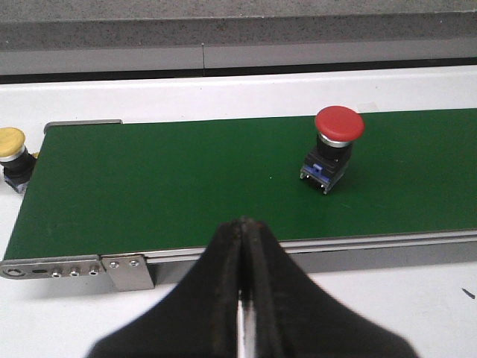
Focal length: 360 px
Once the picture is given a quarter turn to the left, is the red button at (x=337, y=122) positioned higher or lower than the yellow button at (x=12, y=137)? higher
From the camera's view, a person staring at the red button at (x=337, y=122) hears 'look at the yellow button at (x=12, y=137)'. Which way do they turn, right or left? left
